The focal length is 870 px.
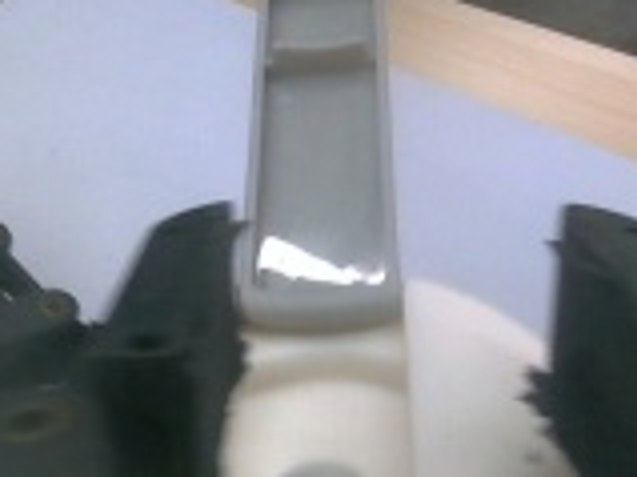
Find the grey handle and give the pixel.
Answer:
[322, 142]

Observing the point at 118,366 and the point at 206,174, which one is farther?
the point at 206,174

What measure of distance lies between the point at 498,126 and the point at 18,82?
22.9 centimetres

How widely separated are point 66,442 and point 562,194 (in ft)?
0.913

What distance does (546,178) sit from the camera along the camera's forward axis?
0.328m

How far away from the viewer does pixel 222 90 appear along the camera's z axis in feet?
1.295

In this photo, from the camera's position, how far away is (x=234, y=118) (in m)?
0.377

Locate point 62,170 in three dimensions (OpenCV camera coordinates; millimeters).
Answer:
(-106, -28, 360)

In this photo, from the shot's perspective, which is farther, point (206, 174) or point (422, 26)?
point (422, 26)

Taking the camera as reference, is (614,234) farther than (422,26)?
No

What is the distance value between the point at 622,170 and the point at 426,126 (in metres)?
0.080

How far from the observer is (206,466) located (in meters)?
0.080

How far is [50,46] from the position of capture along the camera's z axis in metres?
0.440

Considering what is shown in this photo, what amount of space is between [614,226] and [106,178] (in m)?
0.284

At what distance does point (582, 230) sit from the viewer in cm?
9.4

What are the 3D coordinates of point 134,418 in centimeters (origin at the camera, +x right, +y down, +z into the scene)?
(-1.6, 1.5, 7.5)

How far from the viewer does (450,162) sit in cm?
34.0

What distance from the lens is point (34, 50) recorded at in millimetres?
440
